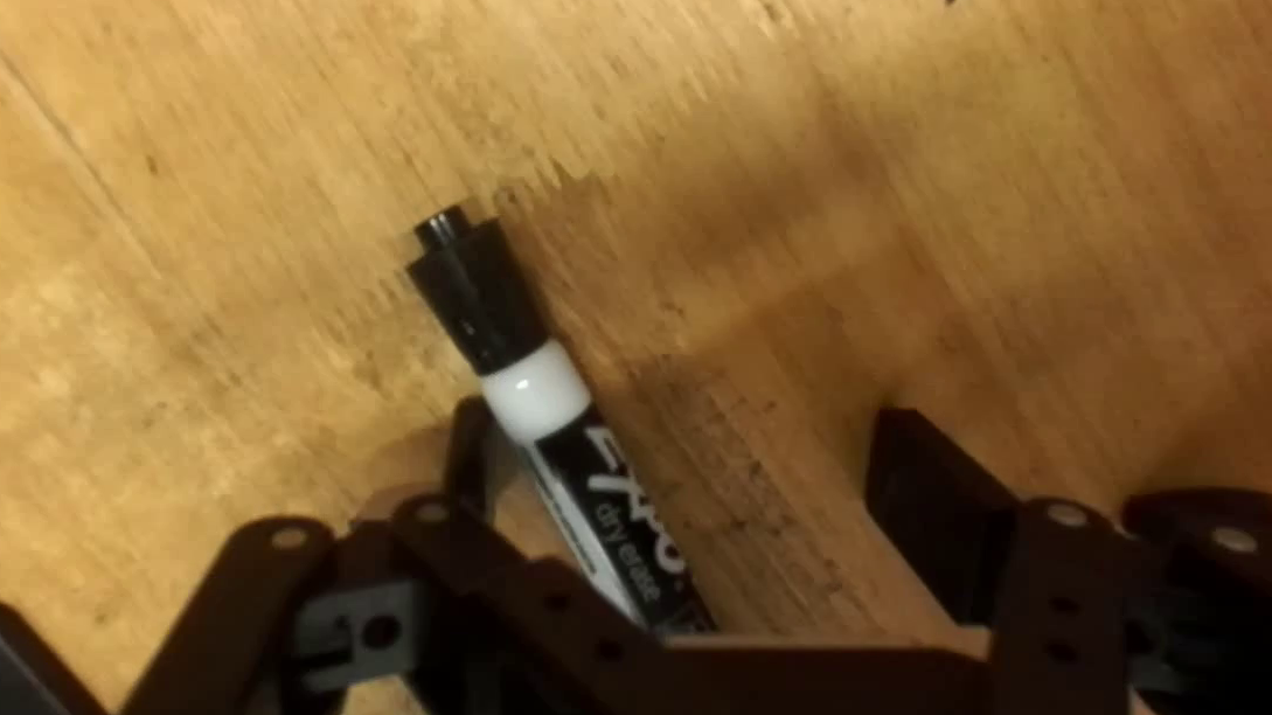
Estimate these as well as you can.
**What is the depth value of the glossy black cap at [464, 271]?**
about 0.142 m

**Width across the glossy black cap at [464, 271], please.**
about 0.016 m

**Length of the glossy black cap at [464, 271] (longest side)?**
about 0.029 m

